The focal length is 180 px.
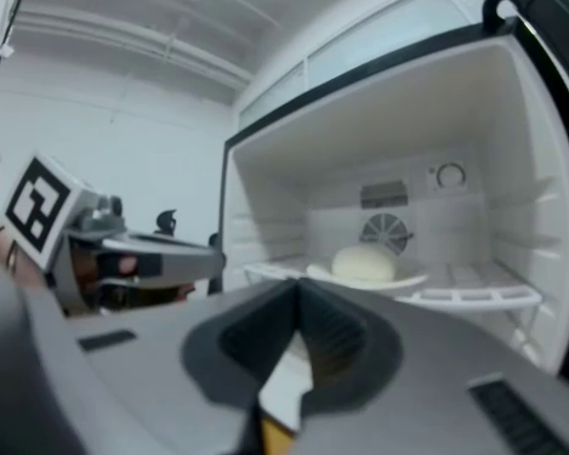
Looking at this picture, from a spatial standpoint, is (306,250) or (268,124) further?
(306,250)

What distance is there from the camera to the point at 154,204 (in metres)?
1.488

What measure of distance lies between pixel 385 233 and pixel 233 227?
253 mm

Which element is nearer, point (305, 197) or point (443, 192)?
point (443, 192)

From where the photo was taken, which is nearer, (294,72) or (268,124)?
(268,124)

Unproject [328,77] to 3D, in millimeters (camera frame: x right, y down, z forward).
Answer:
(278, -963, 910)

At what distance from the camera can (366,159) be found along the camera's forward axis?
0.921 feet

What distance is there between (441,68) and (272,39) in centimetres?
236.9

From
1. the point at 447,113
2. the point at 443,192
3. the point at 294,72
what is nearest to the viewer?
the point at 447,113

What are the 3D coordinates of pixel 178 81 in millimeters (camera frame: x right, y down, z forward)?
(-1233, -1564, 1495)

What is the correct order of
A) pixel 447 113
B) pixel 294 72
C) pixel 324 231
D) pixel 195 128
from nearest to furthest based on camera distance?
pixel 447 113 < pixel 324 231 < pixel 294 72 < pixel 195 128

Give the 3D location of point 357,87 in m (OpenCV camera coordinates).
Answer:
(0.064, -0.121, 0.124)

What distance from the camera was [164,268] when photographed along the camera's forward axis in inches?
4.82

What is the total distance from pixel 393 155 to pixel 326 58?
1.224 meters

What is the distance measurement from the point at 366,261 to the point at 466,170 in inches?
8.67

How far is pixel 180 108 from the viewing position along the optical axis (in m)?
1.556

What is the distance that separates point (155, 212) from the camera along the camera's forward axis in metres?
1.499

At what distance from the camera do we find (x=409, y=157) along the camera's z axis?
255 millimetres

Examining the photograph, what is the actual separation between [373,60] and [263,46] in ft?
7.990

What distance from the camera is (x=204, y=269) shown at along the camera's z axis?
0.489 ft

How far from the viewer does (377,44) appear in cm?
62.8

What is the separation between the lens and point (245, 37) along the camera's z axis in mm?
1512

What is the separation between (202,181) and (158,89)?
44.49 inches
